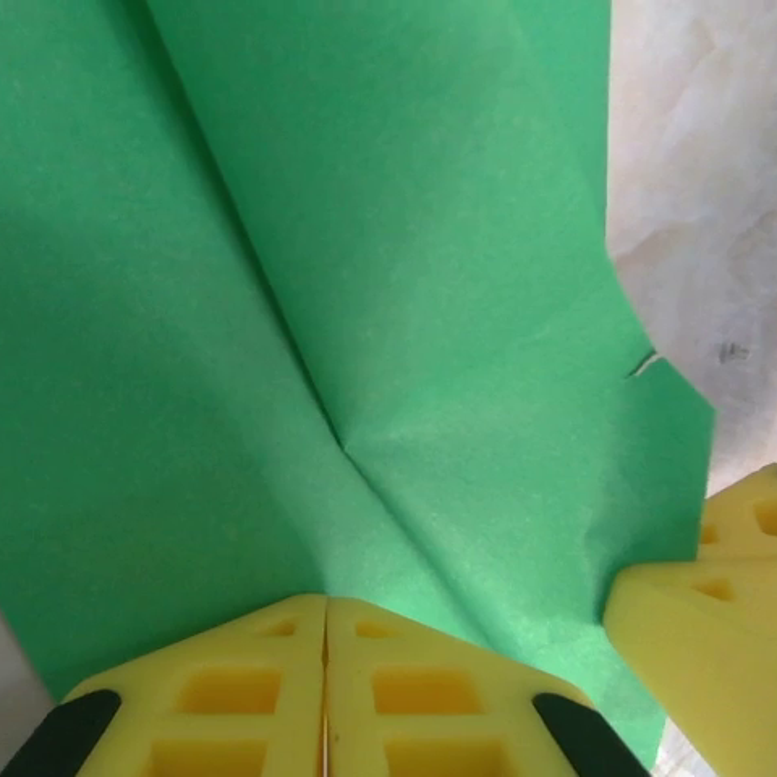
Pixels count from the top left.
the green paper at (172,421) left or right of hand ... left
